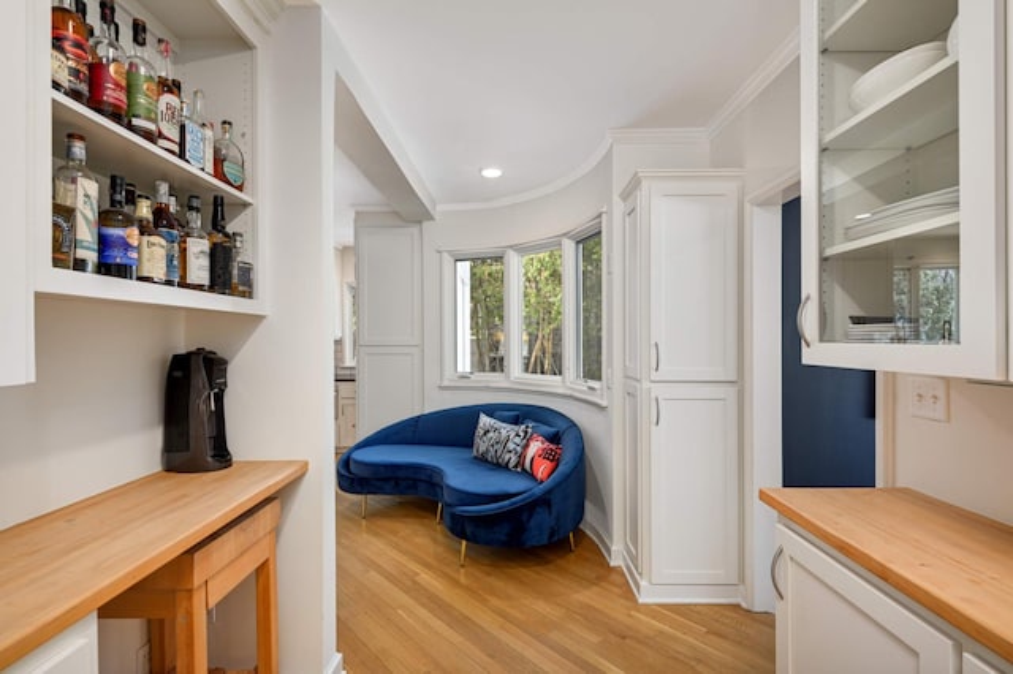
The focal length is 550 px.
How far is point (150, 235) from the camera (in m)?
1.361
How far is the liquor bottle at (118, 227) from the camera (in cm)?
124.7
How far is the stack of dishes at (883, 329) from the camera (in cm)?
126.9
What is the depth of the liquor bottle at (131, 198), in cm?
133.0
